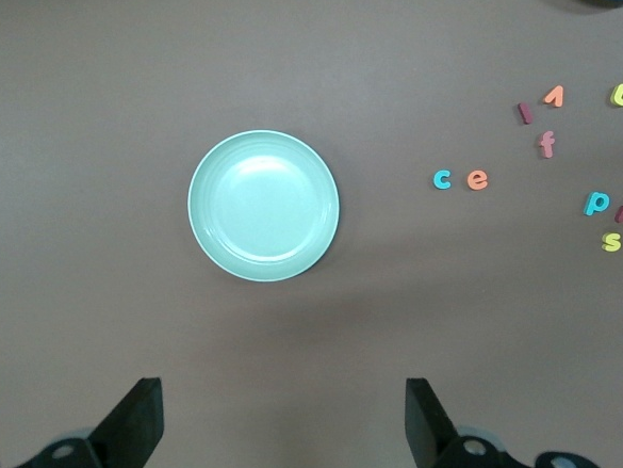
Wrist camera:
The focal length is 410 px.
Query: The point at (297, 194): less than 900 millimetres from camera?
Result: yep
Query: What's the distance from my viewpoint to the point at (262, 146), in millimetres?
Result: roughly 535 millimetres
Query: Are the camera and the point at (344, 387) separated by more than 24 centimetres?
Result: yep
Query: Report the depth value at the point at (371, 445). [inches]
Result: roughly 24.2 inches
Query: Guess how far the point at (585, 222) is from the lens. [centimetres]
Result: roughly 54.5 centimetres
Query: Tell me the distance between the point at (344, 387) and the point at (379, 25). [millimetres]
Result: roughly 494 millimetres
